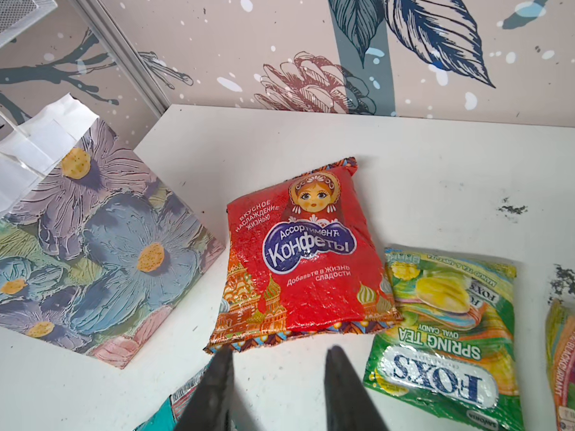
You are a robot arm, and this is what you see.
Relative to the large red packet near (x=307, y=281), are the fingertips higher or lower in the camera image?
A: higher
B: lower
B
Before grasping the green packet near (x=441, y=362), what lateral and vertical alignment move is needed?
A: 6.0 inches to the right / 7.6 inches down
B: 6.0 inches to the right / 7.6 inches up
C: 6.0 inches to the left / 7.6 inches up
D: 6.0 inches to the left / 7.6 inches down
A
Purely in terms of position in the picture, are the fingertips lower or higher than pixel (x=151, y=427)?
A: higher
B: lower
A
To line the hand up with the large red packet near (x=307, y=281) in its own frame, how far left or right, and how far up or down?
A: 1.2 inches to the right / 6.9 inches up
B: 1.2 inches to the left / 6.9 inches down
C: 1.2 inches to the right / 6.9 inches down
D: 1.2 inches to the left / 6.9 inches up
C
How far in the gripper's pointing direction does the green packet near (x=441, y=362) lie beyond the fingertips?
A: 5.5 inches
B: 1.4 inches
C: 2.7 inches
A
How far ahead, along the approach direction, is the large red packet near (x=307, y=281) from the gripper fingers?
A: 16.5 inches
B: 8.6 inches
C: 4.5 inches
B
